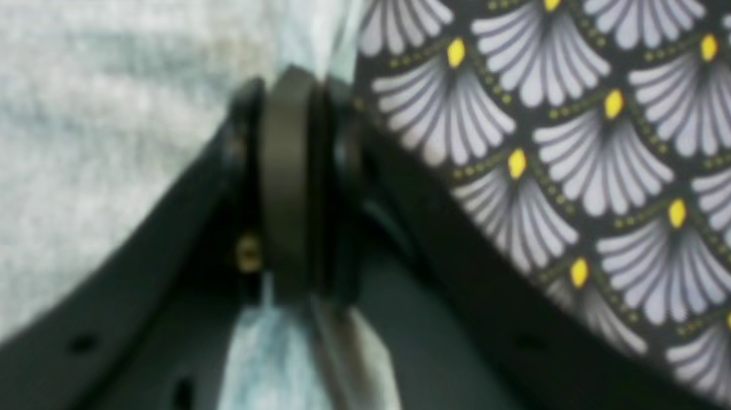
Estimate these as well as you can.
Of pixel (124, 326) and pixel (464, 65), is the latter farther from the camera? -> yes
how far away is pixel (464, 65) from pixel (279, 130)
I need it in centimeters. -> approximately 5.6cm
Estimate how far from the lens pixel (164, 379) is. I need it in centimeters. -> approximately 6.6cm
